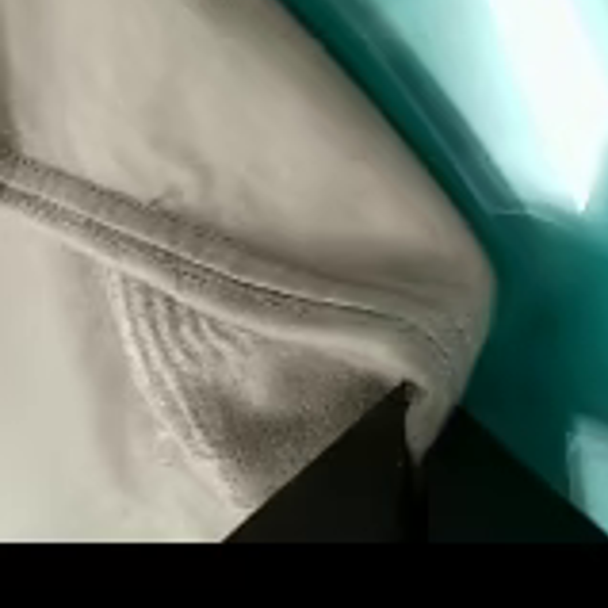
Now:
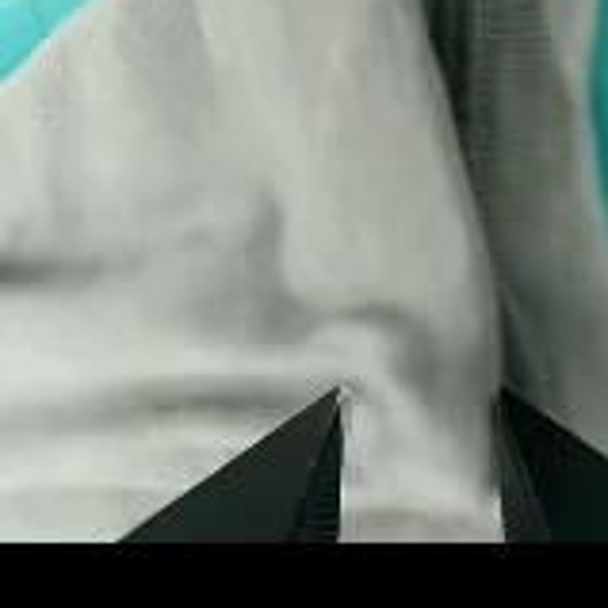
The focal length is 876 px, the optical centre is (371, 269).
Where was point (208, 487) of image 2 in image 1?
on the gripper
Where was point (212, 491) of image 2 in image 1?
on the gripper
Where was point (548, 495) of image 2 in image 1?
on the gripper
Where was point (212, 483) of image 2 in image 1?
on the gripper
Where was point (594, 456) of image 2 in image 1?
on the gripper
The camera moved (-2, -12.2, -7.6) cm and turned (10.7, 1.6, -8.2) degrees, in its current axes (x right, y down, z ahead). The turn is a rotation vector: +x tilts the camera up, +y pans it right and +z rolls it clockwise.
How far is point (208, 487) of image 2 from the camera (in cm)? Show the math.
Match in image 1: it moves with the camera, so can't triangulate
Estimated depth ≈ 14.4 cm
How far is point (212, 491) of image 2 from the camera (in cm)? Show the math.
Match in image 1: it moves with the camera, so can't triangulate
Estimated depth ≈ 14.2 cm
